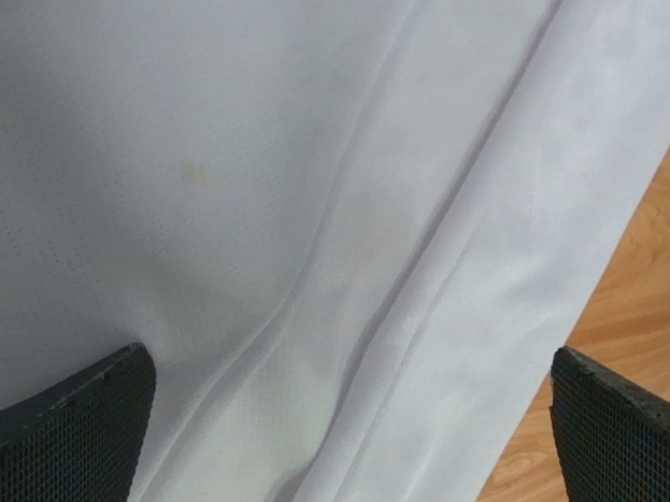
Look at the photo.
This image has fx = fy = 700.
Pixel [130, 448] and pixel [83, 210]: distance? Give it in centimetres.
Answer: Looks like 4.7 cm.
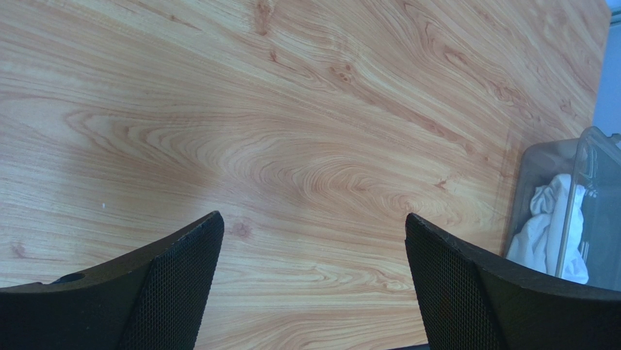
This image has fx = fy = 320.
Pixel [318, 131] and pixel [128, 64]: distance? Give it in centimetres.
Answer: Looks like 15.3 cm.
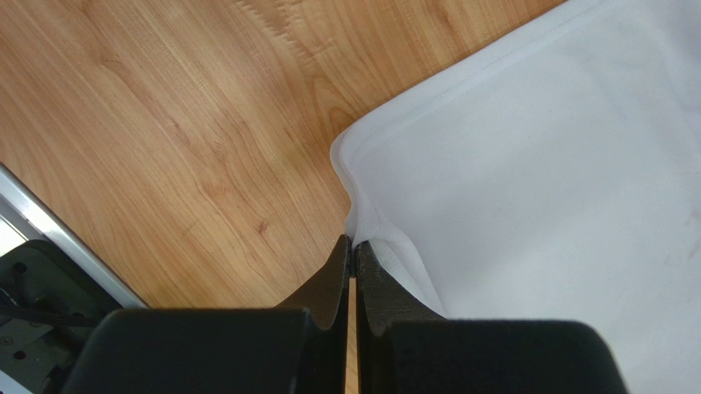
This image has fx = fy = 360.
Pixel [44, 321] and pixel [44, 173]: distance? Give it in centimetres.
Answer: Looks like 8.7 cm.
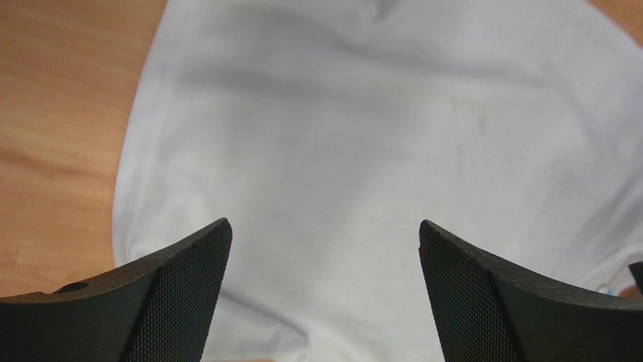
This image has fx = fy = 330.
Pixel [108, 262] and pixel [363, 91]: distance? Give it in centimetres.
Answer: Looks like 22.4 cm.
